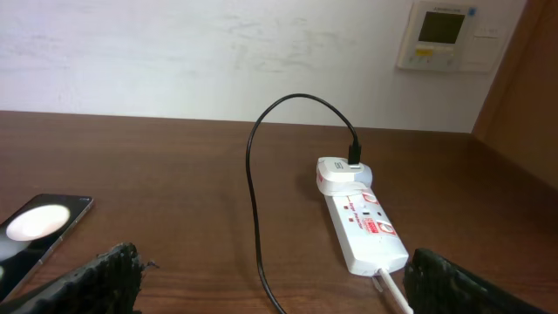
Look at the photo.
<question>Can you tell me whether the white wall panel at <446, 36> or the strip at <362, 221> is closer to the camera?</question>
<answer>strip</answer>
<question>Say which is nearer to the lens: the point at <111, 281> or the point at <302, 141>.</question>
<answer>point at <111, 281></answer>
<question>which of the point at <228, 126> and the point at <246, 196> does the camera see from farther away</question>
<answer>point at <228, 126></answer>
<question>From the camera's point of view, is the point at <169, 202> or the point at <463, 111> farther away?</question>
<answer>point at <463, 111></answer>
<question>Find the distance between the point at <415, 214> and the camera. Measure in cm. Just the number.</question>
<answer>39.9</answer>
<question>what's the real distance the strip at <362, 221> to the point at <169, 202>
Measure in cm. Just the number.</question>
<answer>24.7</answer>
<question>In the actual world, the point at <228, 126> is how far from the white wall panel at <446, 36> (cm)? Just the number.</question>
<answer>47.7</answer>
